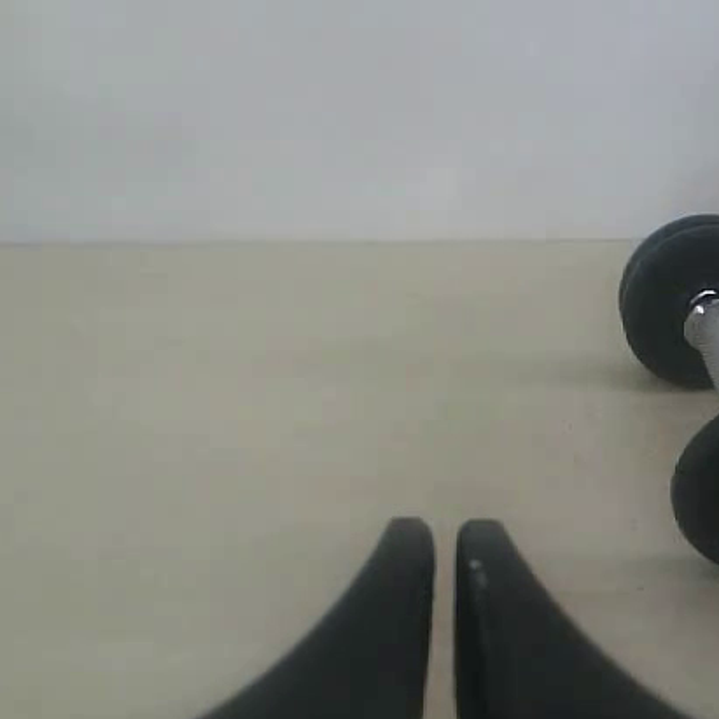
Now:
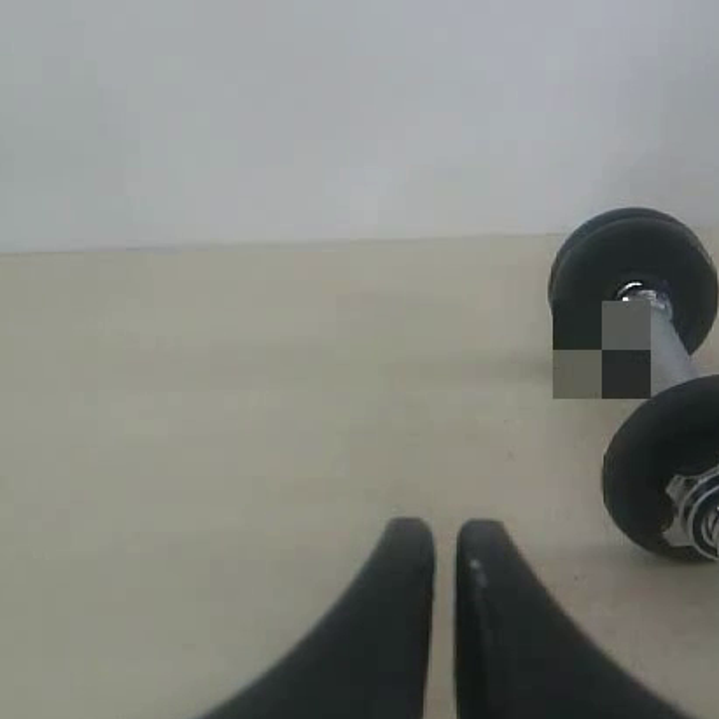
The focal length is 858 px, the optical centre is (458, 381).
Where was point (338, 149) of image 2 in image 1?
[412, 154]
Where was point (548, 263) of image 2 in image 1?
[619, 269]
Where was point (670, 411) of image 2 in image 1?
out of view
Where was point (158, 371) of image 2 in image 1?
[232, 368]
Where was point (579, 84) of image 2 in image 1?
[657, 90]
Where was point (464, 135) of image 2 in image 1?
[538, 140]
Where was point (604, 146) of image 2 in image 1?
[680, 152]
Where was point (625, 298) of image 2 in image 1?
[698, 306]
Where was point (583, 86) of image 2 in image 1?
[661, 92]
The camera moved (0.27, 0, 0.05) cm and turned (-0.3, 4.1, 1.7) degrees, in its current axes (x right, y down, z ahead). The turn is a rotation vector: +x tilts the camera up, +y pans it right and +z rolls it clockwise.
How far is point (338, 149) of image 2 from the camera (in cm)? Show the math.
In image 1: (412, 154)
Lens distortion: small
Without the rotation = (412, 154) rotated by (0.3, -4.1, -1.7) degrees = (343, 150)
Shift in x = 343 - 338 = 5 px, too small to triangulate
Estimated depth ≈ 52.6 cm
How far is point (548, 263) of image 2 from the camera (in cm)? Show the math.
In image 1: (619, 269)
Lens distortion: small
Without the rotation = (619, 269) rotated by (0.3, -4.1, -1.7) degrees = (553, 262)
Shift in x = 553 - 548 = 5 px, too small to triangulate
Estimated depth ≈ 53.3 cm
